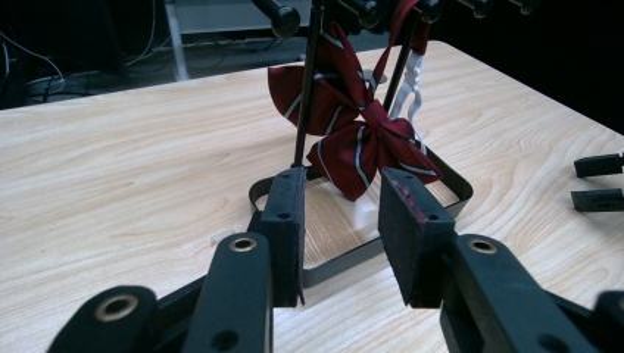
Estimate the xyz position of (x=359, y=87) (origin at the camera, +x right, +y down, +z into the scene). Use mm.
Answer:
(33, -61, 219)

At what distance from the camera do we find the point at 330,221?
0.939 ft

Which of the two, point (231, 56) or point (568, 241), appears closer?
point (568, 241)

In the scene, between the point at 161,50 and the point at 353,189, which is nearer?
the point at 353,189

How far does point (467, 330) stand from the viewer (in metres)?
0.07

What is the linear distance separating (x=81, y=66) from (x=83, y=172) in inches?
64.57

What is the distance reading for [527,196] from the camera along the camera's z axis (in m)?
0.35

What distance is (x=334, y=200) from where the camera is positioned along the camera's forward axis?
0.997 ft

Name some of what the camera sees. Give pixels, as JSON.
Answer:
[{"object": "dark red striped bow tie", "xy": [361, 138]}]

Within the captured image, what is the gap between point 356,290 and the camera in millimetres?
252

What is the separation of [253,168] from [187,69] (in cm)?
160.4

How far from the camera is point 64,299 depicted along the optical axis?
0.738ft

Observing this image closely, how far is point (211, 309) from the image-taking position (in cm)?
5.2

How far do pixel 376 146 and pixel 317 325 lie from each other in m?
0.14

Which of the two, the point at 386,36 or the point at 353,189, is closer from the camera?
the point at 353,189

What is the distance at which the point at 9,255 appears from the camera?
0.24m

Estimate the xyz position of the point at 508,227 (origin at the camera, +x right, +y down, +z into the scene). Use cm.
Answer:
(19.3, 5.0, 31.2)

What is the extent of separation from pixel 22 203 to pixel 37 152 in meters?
0.07
